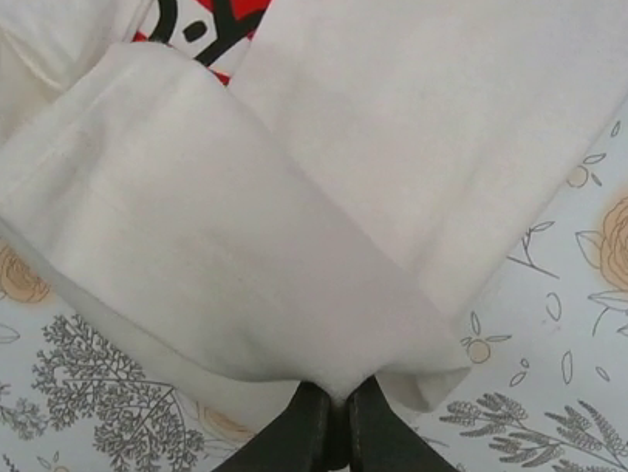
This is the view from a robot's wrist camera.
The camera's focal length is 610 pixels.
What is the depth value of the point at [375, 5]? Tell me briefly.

That's 234mm.

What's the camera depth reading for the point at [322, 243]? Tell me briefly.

Maybe 143mm.

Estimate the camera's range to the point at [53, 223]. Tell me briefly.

152mm or so.

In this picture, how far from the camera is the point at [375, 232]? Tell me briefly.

It's 234mm away.

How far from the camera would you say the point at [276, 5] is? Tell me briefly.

Around 239mm.

